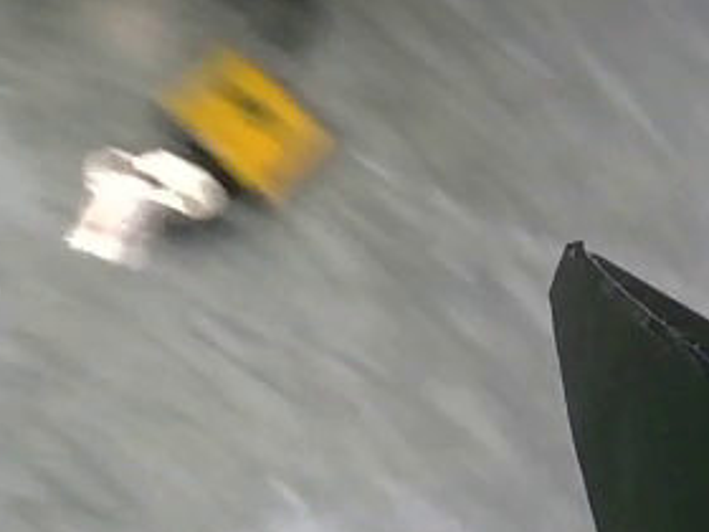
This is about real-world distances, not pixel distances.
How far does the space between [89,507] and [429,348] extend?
13.8 centimetres

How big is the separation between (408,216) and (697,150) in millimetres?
121

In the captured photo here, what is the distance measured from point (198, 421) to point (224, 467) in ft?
0.063

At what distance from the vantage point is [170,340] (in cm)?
37.2

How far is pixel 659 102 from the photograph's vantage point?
1.315 ft

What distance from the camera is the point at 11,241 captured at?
1.191 ft

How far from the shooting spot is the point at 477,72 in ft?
1.278

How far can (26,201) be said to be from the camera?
0.364 m

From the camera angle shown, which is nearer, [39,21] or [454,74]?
[39,21]

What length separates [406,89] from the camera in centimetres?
38.5

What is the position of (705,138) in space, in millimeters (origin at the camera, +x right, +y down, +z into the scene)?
(140, -52, 403)

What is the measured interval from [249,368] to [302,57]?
0.120 m

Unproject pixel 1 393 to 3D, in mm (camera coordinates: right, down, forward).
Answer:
(-129, 46, 363)

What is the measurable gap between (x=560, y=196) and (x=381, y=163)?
0.237ft

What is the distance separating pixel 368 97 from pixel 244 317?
0.097m

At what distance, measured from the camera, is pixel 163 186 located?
1.192 ft

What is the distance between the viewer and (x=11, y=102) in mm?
363

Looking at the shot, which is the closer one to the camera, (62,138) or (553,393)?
(62,138)

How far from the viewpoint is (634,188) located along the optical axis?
399 millimetres

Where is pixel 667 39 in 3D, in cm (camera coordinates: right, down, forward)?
(12.6, -9.2, 40.1)
